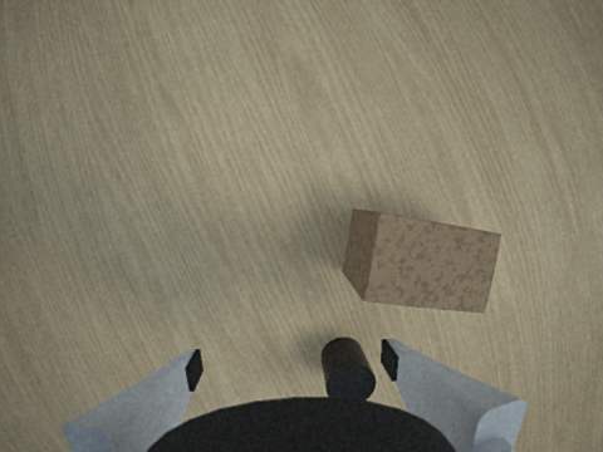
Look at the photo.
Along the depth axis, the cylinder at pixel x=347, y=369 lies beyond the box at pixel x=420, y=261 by 3.1 cm.
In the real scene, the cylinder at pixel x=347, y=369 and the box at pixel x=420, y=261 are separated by 7.6 cm, point to point.
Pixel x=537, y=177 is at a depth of 21.2 cm.
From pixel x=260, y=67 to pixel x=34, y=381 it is 32.9 cm.
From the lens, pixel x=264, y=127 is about 20.5 cm away.
